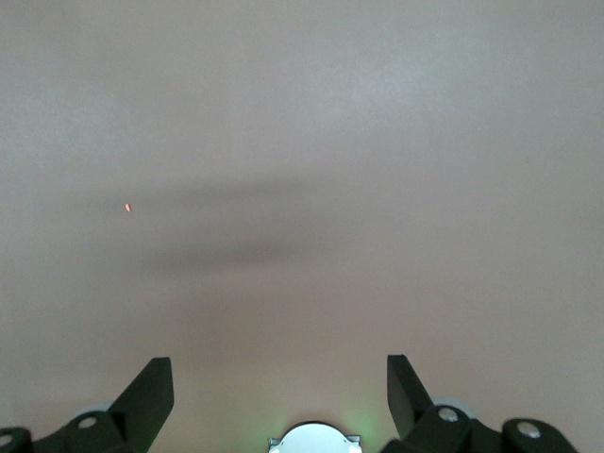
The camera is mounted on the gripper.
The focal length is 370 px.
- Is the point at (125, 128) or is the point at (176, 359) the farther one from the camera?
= point at (176, 359)
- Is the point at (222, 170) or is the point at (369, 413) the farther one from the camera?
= point at (369, 413)
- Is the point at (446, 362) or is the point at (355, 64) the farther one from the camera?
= point at (446, 362)
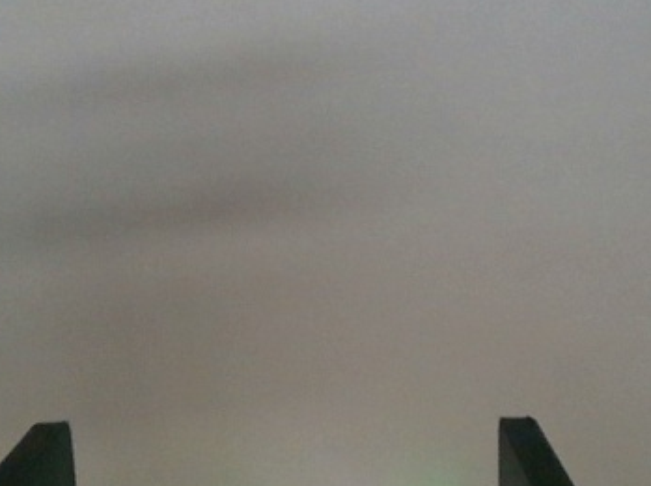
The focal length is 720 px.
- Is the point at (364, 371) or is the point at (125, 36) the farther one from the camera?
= point at (364, 371)
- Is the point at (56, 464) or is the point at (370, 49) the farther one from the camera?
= point at (370, 49)
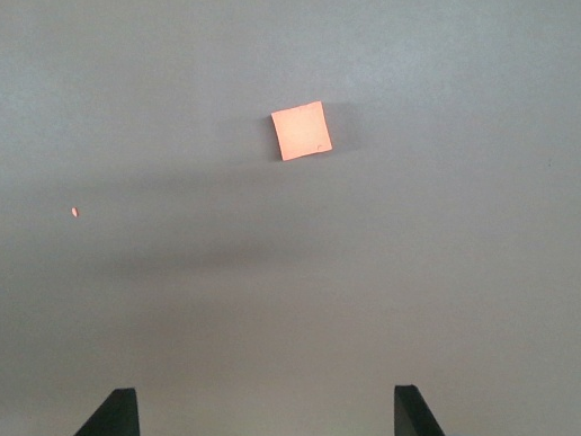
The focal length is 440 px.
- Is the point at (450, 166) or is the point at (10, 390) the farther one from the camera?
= point at (10, 390)
